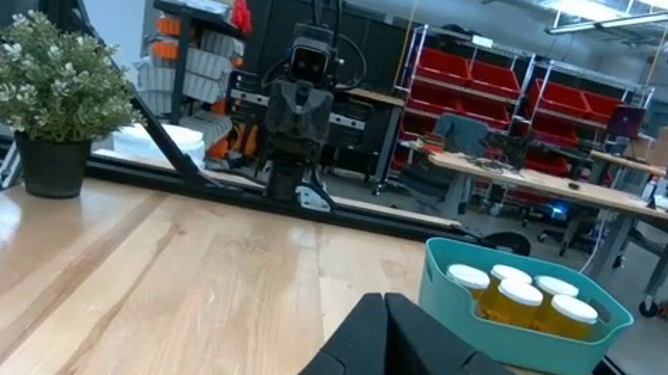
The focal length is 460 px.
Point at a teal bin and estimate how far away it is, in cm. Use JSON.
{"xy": [521, 347], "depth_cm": 44.3}
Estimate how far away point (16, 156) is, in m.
0.606
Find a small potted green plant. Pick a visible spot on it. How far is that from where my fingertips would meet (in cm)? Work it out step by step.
Where the fingertips would meet: pixel (382, 310), depth ≈ 10.9 cm
Small potted green plant: pixel (55, 90), depth ≈ 50.7 cm
Ahead = object depth − fingertip depth = 50.7 − 10.9 = 39.8 cm
Right of the fingertips ≈ -32.7 cm
Down from the fingertips ≈ -17.8 cm
Total distance = √(ahead² + right² + down²) = √(39.8² + (-32.7)² + (-17.8)²) = 54.5 cm
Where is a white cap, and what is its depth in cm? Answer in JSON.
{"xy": [567, 305], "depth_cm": 47.4}
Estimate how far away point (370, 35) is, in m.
4.499
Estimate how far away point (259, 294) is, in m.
0.487
